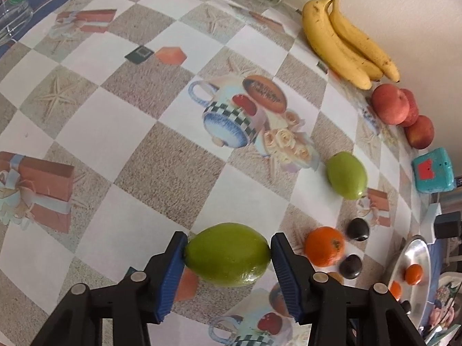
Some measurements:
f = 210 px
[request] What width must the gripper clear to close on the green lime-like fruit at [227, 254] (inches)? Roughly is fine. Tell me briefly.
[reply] Best guess: 2 inches.
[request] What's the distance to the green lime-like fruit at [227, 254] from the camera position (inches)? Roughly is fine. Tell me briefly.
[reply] 4 inches, roughly.
